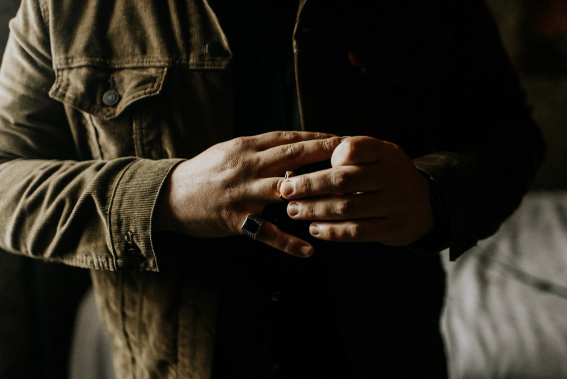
Out of the jacket cuff @ (x=136, y=213) and the spot at pixel (x=261, y=88), closest to the camera is the jacket cuff @ (x=136, y=213).
Seen from the camera, the jacket chest pocket @ (x=109, y=109) lies at a depth of 14.7 inches.
In this image, the depth of the pocket flap @ (x=104, y=81) is roughly 14.9 inches.
